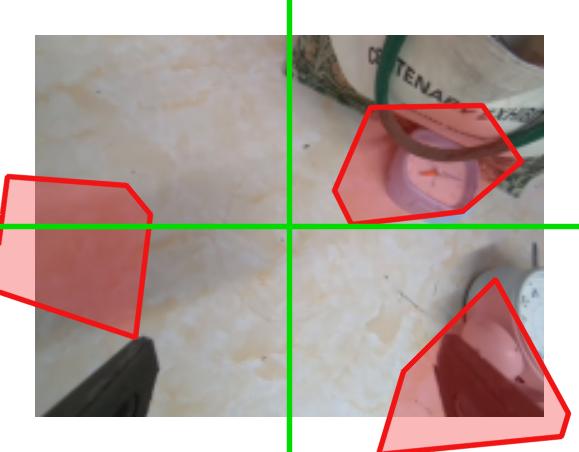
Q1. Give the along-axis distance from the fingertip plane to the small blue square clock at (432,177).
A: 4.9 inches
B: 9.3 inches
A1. B: 9.3 inches

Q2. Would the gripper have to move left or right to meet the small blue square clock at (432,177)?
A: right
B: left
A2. A: right

